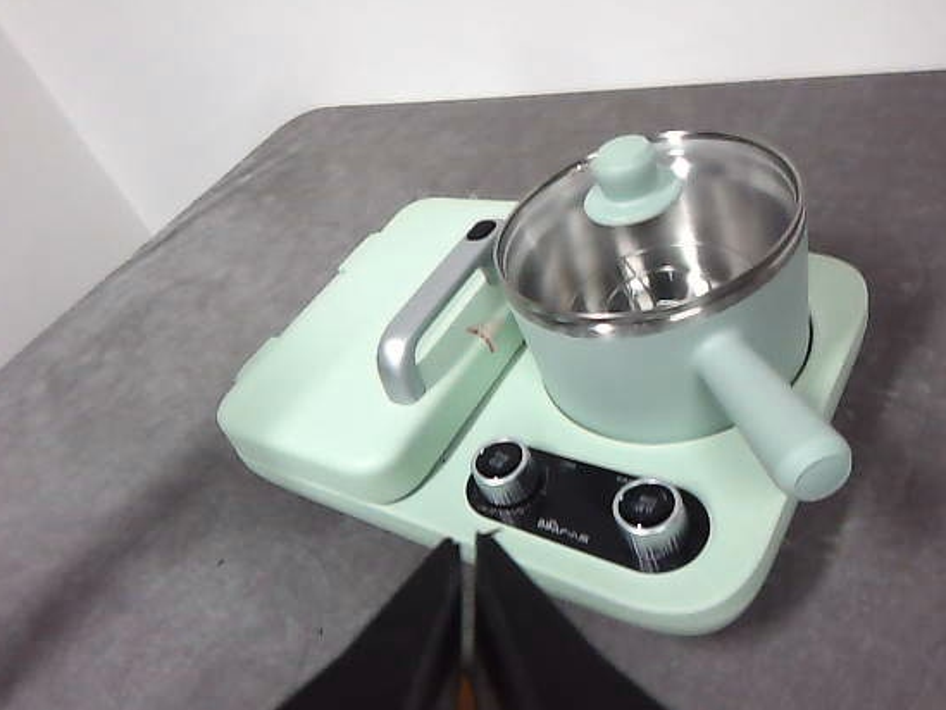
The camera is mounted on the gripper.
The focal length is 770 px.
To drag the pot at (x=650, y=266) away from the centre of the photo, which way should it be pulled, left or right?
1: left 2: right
2

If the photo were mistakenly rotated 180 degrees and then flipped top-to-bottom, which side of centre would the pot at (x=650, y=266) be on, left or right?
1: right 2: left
2

